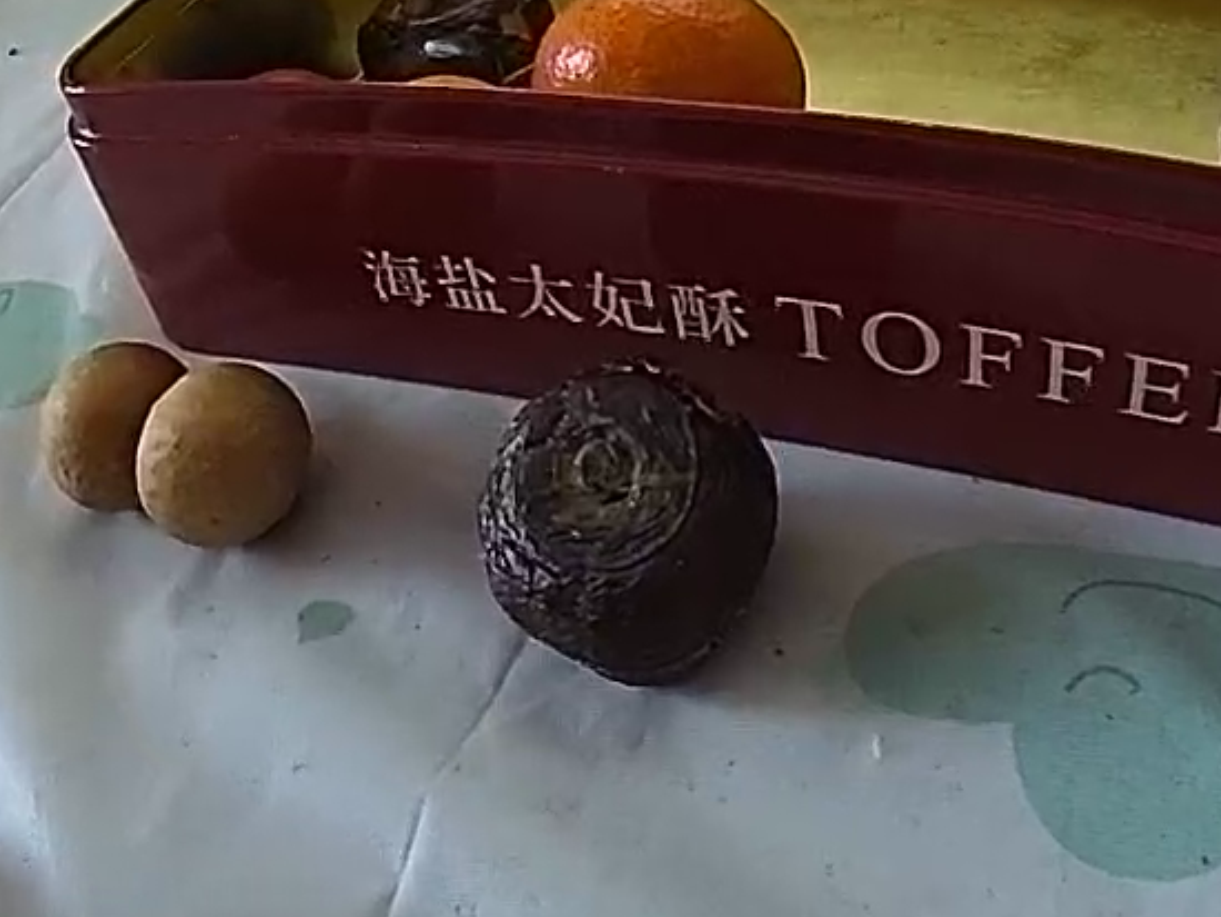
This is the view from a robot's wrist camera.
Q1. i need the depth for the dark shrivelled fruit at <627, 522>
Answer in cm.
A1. About 15.1 cm

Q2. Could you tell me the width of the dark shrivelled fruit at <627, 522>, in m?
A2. About 0.034 m

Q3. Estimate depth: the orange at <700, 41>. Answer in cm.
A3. About 18.4 cm

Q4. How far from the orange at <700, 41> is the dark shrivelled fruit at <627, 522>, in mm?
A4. About 82 mm

